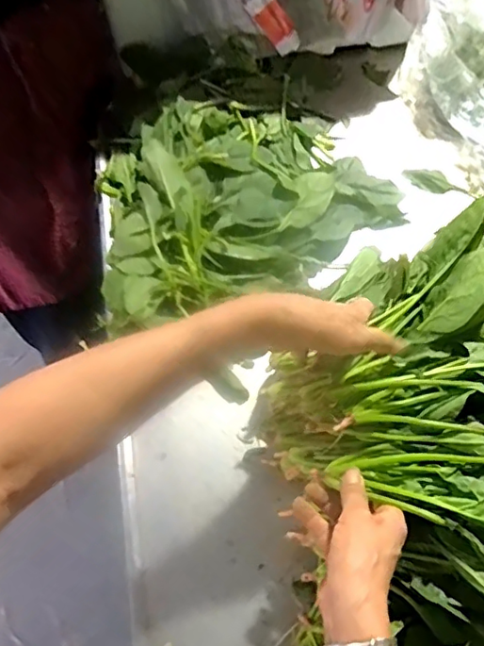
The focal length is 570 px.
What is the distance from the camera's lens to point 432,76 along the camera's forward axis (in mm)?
827

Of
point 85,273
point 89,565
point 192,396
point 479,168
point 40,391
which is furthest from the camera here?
point 89,565

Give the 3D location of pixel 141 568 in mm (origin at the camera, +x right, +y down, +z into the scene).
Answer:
(-97, 241, 547)

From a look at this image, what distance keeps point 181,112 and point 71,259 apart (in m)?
0.300

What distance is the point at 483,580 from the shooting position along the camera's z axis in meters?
0.387

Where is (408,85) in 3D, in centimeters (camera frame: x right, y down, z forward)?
(24.8, -34.3, 87.0)

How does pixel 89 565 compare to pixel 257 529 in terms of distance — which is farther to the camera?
pixel 89 565

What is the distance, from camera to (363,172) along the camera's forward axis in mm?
791

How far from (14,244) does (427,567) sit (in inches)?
25.66

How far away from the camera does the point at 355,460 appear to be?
452 millimetres

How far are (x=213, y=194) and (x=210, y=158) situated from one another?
5.3 cm

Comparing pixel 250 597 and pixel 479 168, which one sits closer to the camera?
pixel 250 597

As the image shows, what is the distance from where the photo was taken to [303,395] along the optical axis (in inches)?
20.49

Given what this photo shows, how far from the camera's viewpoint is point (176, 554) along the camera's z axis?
551mm

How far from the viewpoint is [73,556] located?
1.318m

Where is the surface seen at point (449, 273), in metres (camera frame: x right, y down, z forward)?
(0.194, -0.045, 0.523)

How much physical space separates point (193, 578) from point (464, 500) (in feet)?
0.911

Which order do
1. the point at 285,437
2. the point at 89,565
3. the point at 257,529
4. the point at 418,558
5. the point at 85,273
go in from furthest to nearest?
1. the point at 89,565
2. the point at 85,273
3. the point at 257,529
4. the point at 285,437
5. the point at 418,558

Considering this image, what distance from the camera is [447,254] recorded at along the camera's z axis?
1.681ft

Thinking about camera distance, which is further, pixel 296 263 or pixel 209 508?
pixel 296 263

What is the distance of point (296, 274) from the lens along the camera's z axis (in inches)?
27.57

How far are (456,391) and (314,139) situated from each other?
0.479 metres

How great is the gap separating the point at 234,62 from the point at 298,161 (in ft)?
0.538
